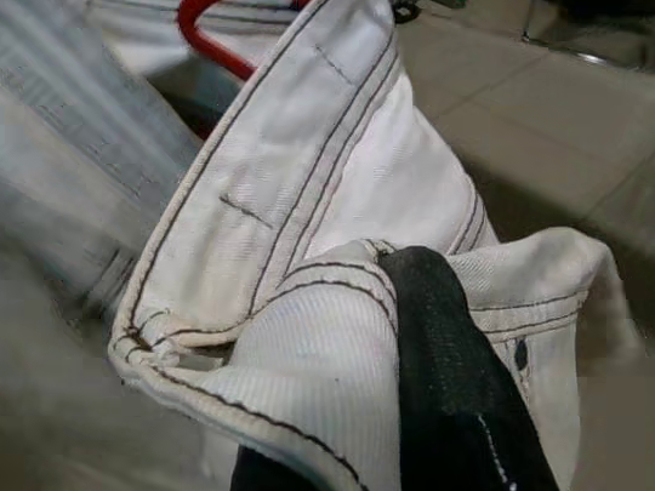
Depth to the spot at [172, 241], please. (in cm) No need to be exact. Roughly 9cm
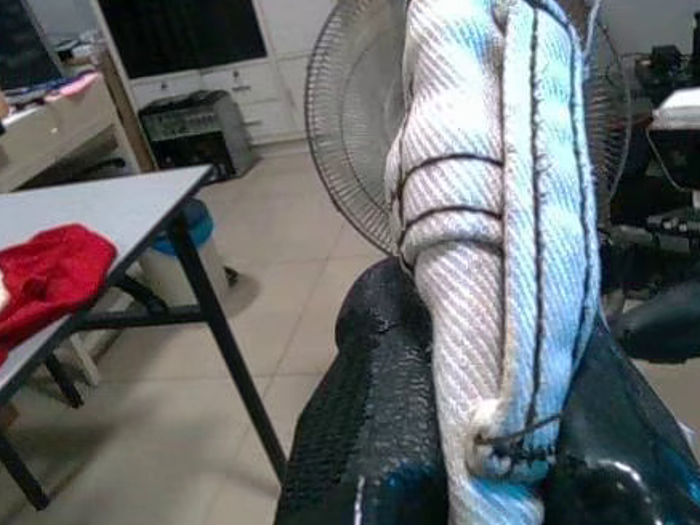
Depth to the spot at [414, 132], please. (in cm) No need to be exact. Roughly 8cm
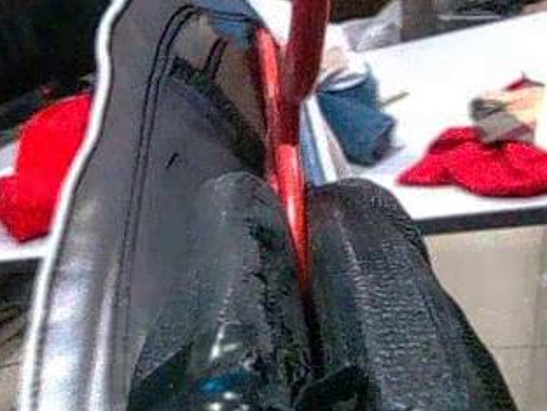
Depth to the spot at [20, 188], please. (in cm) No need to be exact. Roughly 86cm
